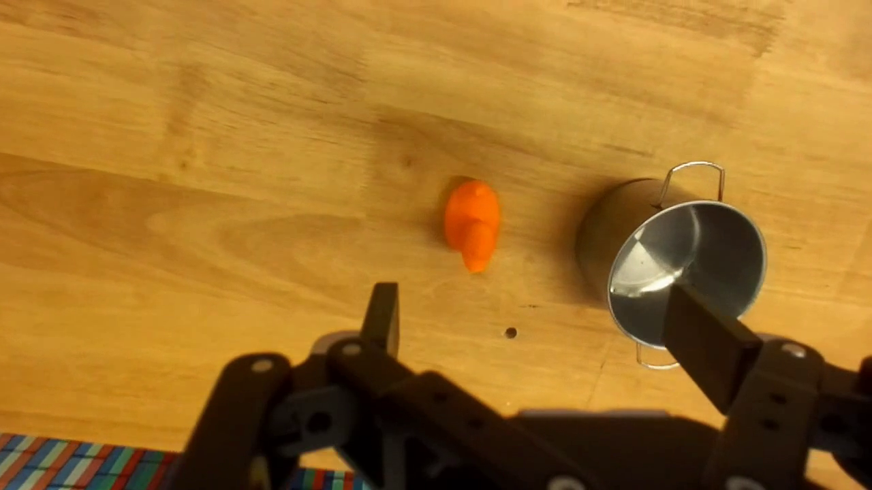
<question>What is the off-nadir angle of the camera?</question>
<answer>21 degrees</answer>
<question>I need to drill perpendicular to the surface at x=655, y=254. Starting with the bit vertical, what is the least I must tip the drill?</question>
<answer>6 degrees</answer>
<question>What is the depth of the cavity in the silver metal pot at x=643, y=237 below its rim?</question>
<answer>2.3 inches</answer>
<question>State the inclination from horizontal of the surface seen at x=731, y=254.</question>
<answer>75 degrees</answer>
